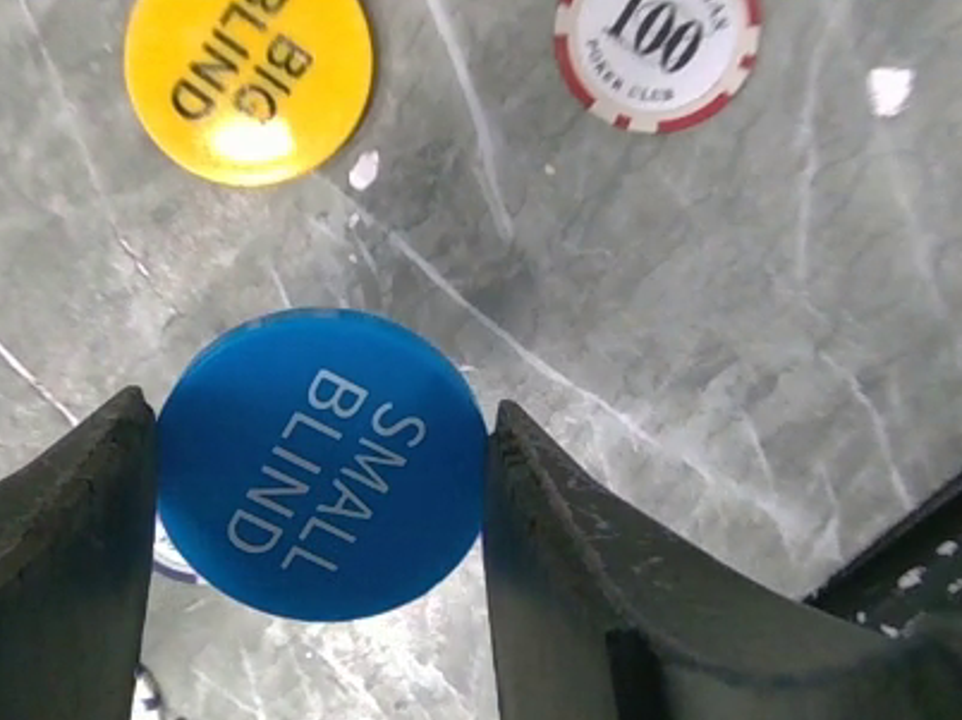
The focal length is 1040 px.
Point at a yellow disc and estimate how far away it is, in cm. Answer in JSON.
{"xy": [250, 39], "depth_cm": 20.6}
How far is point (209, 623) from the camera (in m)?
0.235
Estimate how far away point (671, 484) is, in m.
0.223
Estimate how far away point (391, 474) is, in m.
0.147
